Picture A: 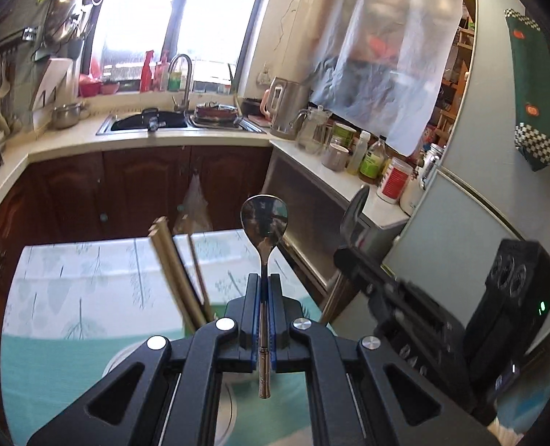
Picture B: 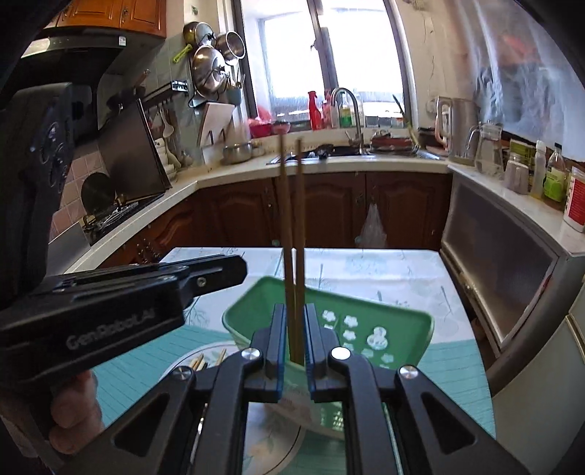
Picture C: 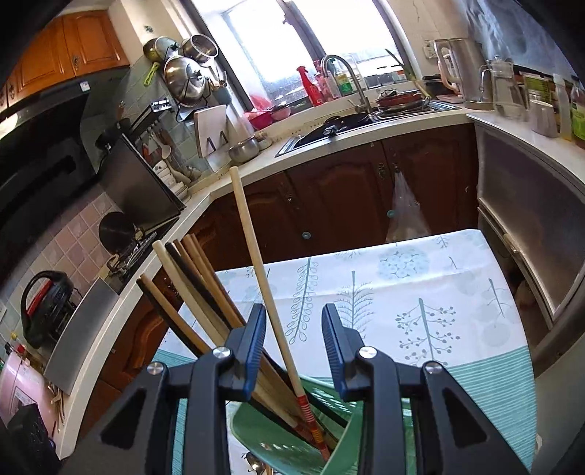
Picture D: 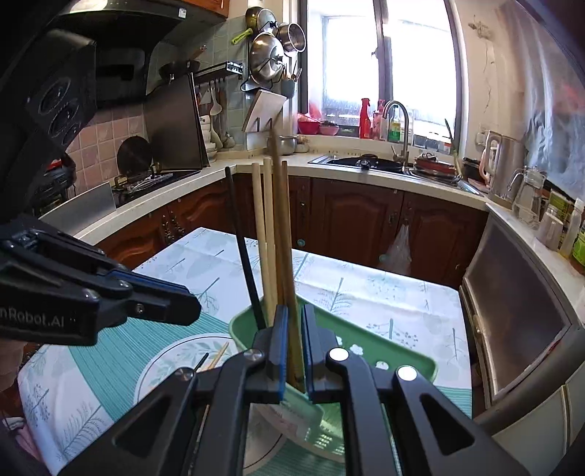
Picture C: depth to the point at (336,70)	88.5 cm
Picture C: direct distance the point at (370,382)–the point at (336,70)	132.1 cm
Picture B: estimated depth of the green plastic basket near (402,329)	12.4 cm
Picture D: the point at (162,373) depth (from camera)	21.2 cm
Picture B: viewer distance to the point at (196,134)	89.2 cm
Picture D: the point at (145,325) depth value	27.5 cm
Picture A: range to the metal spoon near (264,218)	12.9 cm
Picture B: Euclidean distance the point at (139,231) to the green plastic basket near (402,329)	70.2 cm
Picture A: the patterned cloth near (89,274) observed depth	31.6 cm
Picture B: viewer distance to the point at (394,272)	36.0 cm
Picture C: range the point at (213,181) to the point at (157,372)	107.0 cm
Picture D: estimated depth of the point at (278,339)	9.0 cm
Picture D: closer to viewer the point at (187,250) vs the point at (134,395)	the point at (134,395)
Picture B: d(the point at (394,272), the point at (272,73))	146.8 cm
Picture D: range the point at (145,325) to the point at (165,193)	44.0 cm
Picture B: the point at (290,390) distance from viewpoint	12.0 cm
